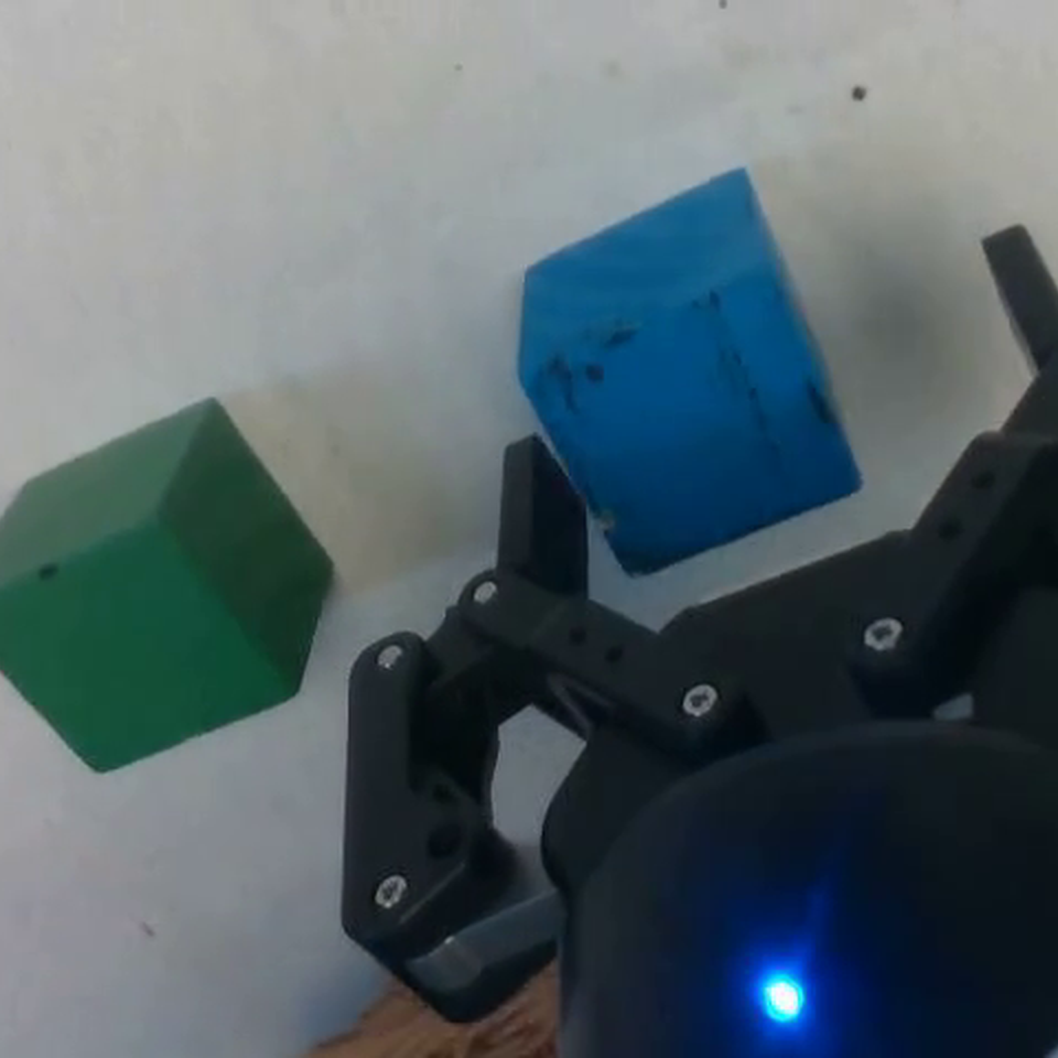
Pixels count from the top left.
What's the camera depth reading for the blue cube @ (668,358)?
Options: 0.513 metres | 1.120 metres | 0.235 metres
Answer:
0.235 metres
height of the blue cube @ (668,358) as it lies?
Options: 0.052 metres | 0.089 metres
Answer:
0.052 metres
